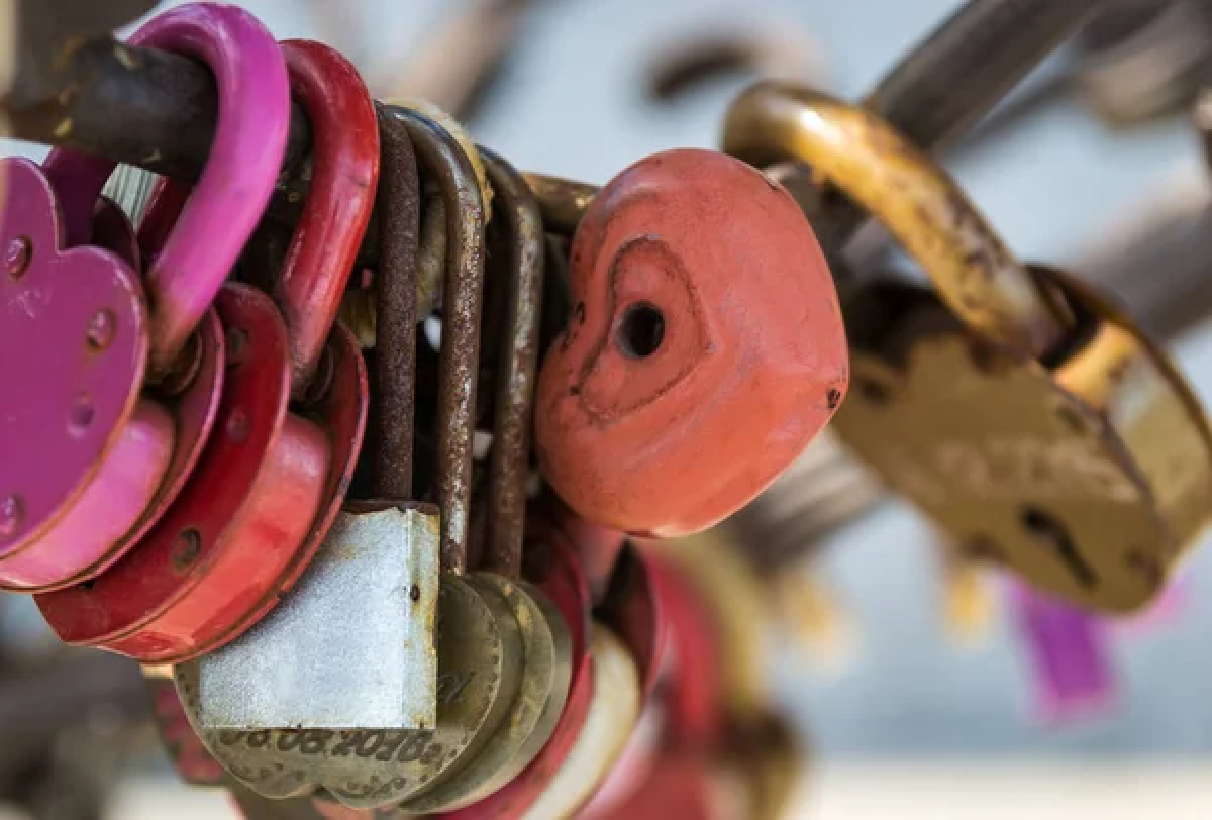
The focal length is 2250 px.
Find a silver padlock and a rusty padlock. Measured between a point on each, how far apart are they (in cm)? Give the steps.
Silver padlock: at (360, 560), depth ≈ 29.6 cm
Rusty padlock: at (463, 606), depth ≈ 30.5 cm
Offset across the image ≈ 1.5 cm
Depth offset = 30.5 − 29.6 = 0.9 cm
Straight-line distance = √(offset across the image² + depth offset²) = √(1.5² + 0.9²) = 1.7 cm
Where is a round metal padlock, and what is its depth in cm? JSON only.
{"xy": [689, 348], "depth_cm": 31.3}
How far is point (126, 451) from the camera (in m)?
0.282
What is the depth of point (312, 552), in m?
0.295
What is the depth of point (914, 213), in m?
0.375
